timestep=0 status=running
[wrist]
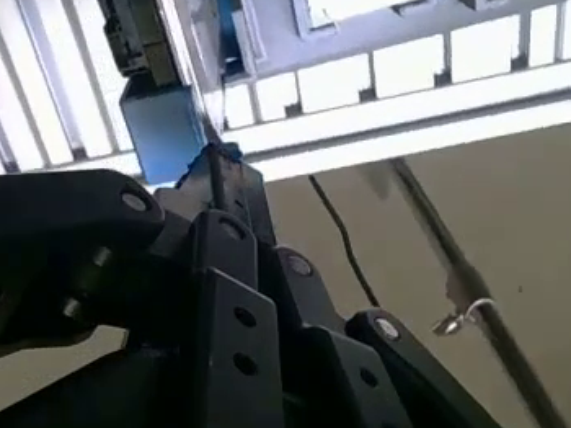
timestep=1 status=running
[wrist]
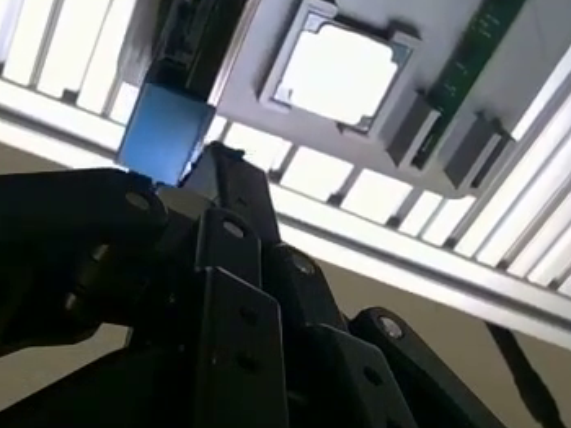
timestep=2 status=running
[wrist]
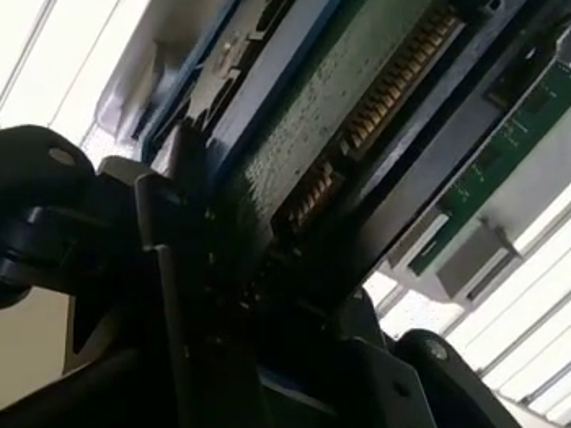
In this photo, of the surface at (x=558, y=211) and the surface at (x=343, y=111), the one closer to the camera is the surface at (x=343, y=111).
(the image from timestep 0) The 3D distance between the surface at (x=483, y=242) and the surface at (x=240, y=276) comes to 133.0 centimeters.
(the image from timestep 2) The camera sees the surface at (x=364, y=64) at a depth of 10.8 centimeters.
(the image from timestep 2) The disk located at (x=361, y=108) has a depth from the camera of 10.4 centimeters.
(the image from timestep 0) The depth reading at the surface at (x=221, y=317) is 9.1 centimeters.
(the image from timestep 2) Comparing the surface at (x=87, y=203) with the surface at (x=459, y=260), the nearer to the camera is the surface at (x=87, y=203).
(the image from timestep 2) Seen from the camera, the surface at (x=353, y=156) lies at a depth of 10.5 centimeters.
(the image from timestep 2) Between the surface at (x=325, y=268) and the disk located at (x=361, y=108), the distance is 2.7 centimeters.
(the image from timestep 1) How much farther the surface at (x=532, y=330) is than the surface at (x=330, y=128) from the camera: 10.2 centimeters.
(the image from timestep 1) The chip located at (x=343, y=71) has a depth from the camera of 31.2 centimeters.
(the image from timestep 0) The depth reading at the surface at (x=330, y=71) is 33.6 centimeters.
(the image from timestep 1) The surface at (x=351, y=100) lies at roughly 31.9 centimeters from the camera.
